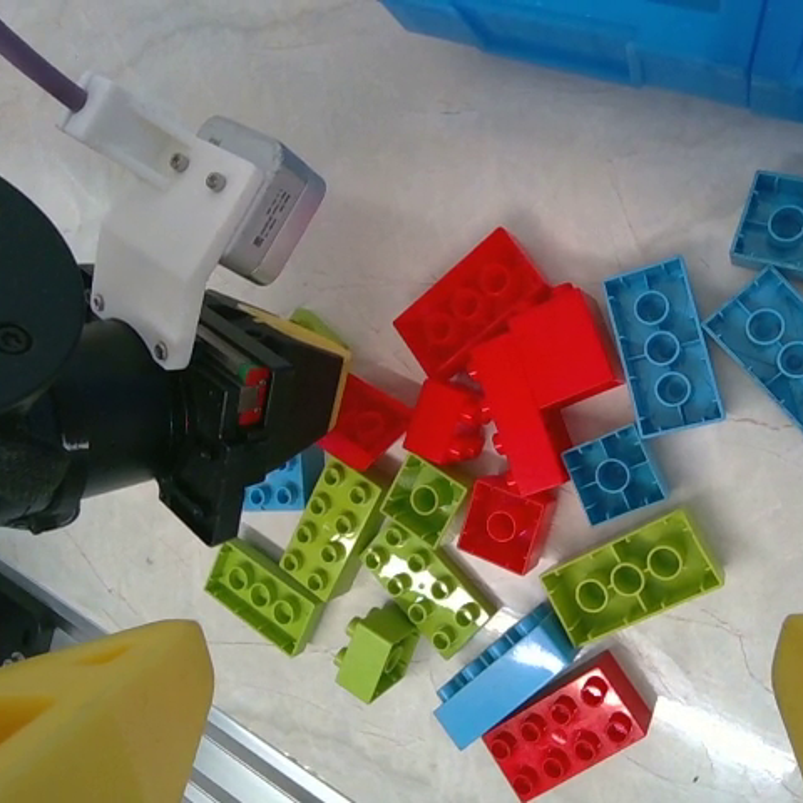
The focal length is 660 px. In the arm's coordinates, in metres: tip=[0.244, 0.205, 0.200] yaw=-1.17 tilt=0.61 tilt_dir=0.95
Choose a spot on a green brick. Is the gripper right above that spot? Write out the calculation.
Green brick: at (656, 567)
Going straight down, the gripper lands at: (640, 513)
Error right in the image ≈ 0.005 m
Error up in the image ≈ -0.021 m
Image right, in the arm's axes = (cos(yaw), sin(yaw)) = (cos(-1.17), sin(-1.17)) = (0.390, -0.921)
Image up, in the arm's axes = (-sin(yaw), cos(yaw)) = (0.921, 0.390)
Move = error right × image right + error up × image up = 0.005 × (0.390, -0.921) + (-0.021) × (0.921, 0.390) = (-0.017, -0.013) m
Goal = tip + move = (0.244, 0.205) + (-0.017, -0.013) = (0.227, 0.192) m
Length of the move = √((-0.017)² + (-0.013)²) = 0.021 m
Lined up (within 0.02 m)? 0.021 ≥ 0.02, so no
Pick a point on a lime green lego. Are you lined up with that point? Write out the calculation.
Lime green lego: at (437, 594)
Going straight down, the gripper lands at: (640, 513)
Error right in the image ≈ -0.093 m
Error up in the image ≈ -0.040 m
Image right, in the arm's axes = (cos(yaw), sin(yaw)) = (cos(-1.17), sin(-1.17)) = (0.390, -0.921)
Image up, in the arm's axes = (-sin(yaw), cos(yaw)) = (0.921, 0.390)
Move = error right × image right + error up × image up = -0.093 × (0.390, -0.921) + (-0.040) × (0.921, 0.390) = (-0.073, 0.070) m
Goal = tip + move = (0.244, 0.205) + (-0.073, 0.070) = (0.171, 0.275) m
Length of the move = √((-0.073)² + 0.070²) = 0.101 m
Lined up (within 0.02 m)? 0.101 ≥ 0.02, so no
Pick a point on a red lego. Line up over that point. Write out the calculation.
Red lego: at (596, 715)
Going straight down, the gripper lands at: (640, 513)
Error right in the image ≈ -0.020 m
Error up in the image ≈ -0.081 m
Image right, in the arm's axes = (cos(yaw), sin(yaw)) = (cos(-1.17), sin(-1.17)) = (0.390, -0.921)
Image up, in the arm's axes = (-sin(yaw), cos(yaw)) = (0.921, 0.390)
Move = error right × image right + error up × image up = -0.020 × (0.390, -0.921) + (-0.081) × (0.921, 0.390) = (-0.082, -0.013) m
Goal = tip + move = (0.244, 0.205) + (-0.082, -0.013) = (0.162, 0.192) m
Length of the move = √((-0.082)² + (-0.013)²) = 0.083 m
Already lined up (within 0.02 m)? 0.083 ≥ 0.02, so no
